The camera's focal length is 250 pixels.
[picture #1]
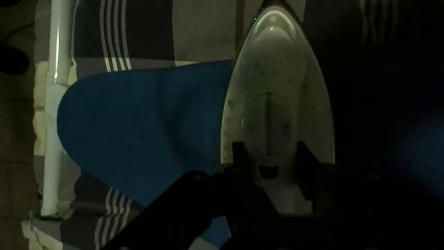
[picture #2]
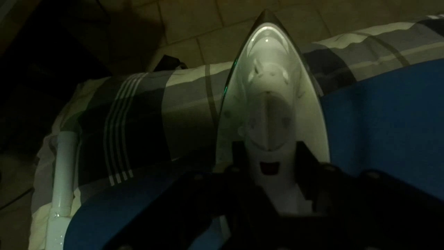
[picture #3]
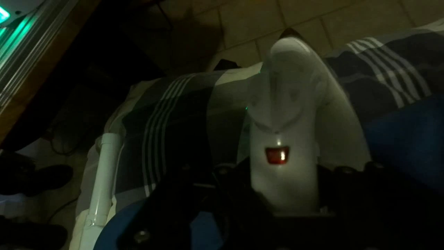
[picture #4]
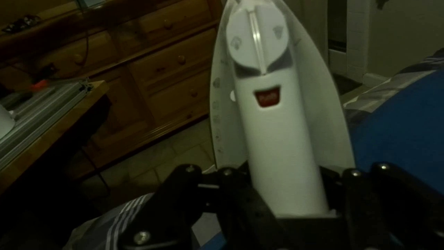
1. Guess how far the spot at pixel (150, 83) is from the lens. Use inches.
57.7
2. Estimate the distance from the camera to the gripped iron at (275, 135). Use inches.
4.9
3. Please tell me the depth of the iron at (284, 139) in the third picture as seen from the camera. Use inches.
4.6
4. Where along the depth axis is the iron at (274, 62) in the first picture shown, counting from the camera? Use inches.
6.0
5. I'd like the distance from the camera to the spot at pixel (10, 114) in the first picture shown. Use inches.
46.8
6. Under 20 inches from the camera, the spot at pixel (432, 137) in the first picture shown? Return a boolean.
true
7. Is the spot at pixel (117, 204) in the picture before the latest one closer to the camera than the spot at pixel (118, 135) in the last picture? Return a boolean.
true
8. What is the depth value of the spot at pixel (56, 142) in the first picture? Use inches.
14.8
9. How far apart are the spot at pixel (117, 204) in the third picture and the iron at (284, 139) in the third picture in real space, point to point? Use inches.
11.9
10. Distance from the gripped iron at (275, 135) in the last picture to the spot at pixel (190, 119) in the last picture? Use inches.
62.4
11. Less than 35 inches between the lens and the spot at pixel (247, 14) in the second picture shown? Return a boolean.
false
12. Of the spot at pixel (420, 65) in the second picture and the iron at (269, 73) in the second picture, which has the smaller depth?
iron at (269, 73) in the second picture
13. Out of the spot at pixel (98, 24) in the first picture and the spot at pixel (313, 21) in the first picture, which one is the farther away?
spot at pixel (98, 24) in the first picture
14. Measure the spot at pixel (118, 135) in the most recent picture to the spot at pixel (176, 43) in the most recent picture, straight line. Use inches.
25.2
